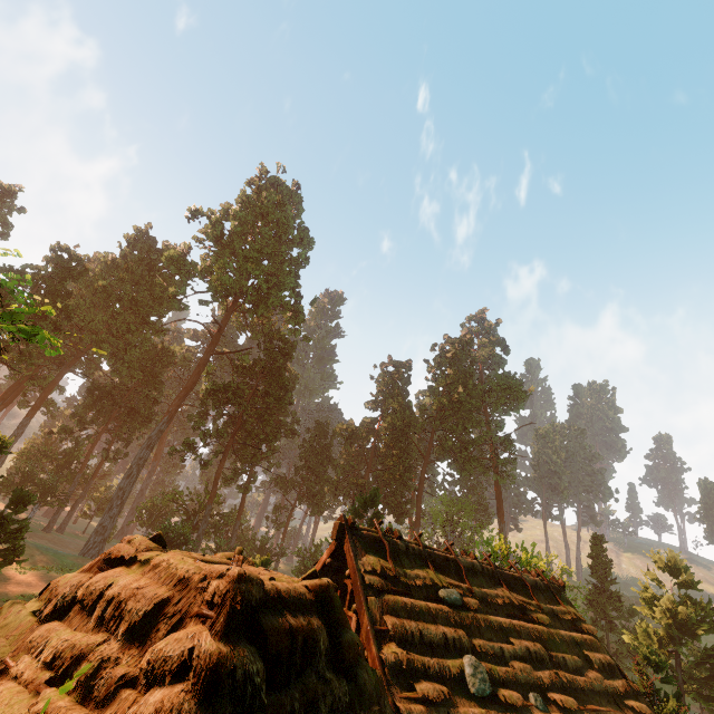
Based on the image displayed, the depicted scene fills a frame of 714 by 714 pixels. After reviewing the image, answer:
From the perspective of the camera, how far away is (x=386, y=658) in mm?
8898

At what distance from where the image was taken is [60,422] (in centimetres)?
5344

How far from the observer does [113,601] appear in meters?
5.37

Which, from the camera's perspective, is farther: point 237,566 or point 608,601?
point 608,601

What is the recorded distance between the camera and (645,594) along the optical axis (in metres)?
31.6

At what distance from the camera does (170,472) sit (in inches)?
2581

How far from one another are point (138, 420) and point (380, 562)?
43671 millimetres

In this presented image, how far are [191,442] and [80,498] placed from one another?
61.5ft

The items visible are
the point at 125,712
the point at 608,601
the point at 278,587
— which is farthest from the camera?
the point at 608,601

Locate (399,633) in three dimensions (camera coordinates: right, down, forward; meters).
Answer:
(1.17, 7.52, 9.72)

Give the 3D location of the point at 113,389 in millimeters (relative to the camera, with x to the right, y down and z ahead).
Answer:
(-30705, 4146, 44969)

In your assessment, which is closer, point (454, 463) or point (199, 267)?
point (199, 267)

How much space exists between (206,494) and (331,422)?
34826mm

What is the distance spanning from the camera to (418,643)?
10.0 meters

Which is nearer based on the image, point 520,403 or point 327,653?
point 327,653

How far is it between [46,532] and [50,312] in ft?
125

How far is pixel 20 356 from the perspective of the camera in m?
33.7

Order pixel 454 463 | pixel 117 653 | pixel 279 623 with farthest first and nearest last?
pixel 454 463 → pixel 279 623 → pixel 117 653

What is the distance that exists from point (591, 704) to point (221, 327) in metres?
43.5

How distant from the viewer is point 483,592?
13320mm

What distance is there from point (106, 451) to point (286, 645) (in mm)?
46505

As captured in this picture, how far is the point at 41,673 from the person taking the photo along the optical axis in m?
4.71

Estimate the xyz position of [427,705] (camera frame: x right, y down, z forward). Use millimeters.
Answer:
(1674, 8240, 8438)
